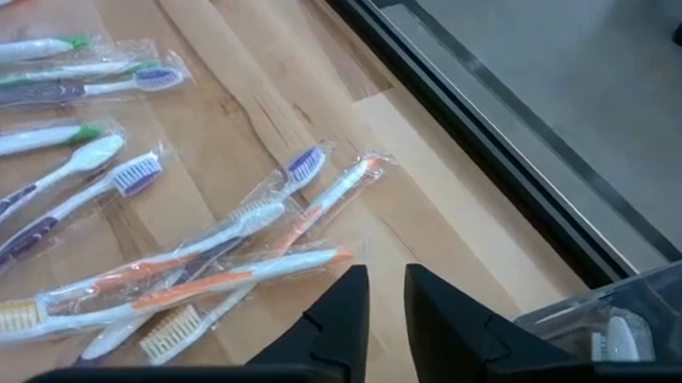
Along the gripper's pointing direction, would the blue-purple handle located at (x=33, y=233) lie beyond a 53 millimeters advance? True or false?
true
Which direction, left or right, aligns the end effector with the blue-purple handle located at (x=33, y=233)?
left
